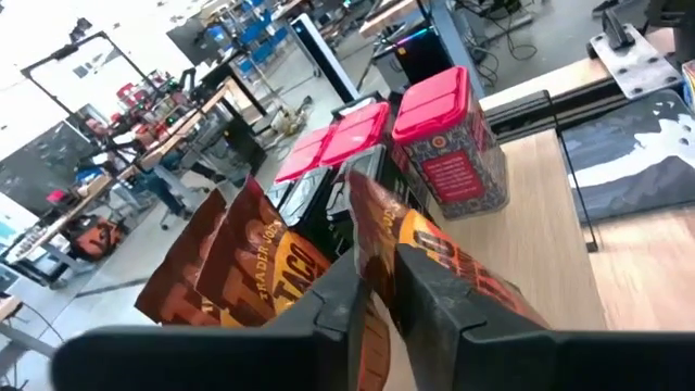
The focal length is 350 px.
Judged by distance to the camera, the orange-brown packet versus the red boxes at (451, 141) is closer.
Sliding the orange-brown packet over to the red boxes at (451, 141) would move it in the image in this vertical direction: up.
